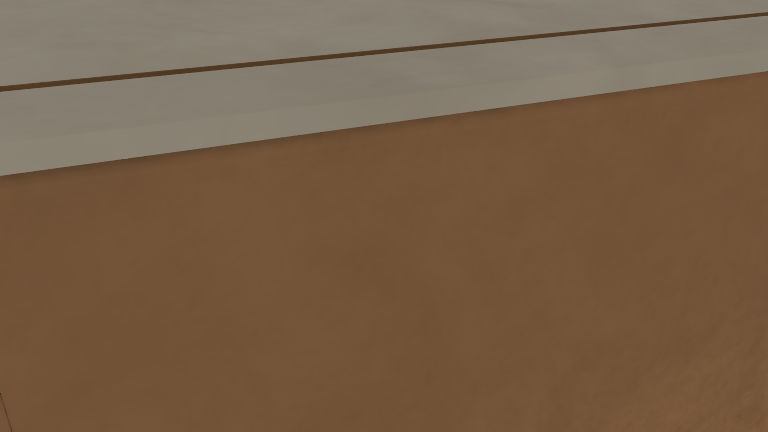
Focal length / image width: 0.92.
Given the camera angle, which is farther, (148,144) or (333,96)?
(333,96)

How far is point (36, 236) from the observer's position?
1153mm

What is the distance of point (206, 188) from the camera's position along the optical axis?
123.3 cm

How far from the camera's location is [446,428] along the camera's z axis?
1.748 m

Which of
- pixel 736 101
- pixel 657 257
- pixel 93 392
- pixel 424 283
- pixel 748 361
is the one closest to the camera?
pixel 93 392

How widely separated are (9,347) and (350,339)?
640 mm

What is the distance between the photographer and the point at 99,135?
1.075 m

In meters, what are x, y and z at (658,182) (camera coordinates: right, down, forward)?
(0.644, -0.079, 1.671)

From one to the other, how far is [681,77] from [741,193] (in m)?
0.486

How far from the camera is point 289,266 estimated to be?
4.488 ft

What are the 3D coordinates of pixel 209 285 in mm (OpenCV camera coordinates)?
(-323, 129, 1317)

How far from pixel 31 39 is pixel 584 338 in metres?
1.489

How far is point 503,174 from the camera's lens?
1.478 meters

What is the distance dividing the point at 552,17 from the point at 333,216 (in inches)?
34.73

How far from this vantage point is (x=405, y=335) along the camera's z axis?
1.563m

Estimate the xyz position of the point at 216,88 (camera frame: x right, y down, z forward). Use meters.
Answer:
(-0.299, -0.227, 1.269)

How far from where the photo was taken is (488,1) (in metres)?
2.029

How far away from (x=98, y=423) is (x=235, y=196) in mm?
518

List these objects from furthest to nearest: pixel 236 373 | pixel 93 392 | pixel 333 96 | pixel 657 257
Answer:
pixel 657 257 > pixel 236 373 > pixel 93 392 > pixel 333 96

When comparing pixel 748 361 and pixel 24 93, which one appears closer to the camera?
pixel 24 93

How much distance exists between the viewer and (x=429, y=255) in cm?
149.3

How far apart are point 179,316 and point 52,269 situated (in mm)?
239

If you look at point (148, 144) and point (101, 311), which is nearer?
point (148, 144)
